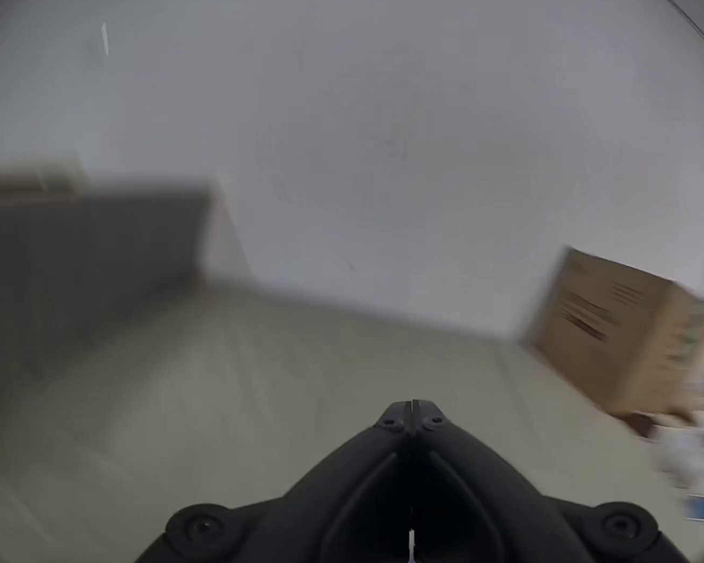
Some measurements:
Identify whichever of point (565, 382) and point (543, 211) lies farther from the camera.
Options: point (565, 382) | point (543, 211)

point (543, 211)

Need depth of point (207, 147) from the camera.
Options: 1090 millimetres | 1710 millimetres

1090 millimetres

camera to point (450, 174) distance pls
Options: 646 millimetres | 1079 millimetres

1079 millimetres

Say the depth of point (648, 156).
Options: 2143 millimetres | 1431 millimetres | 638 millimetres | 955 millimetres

955 millimetres

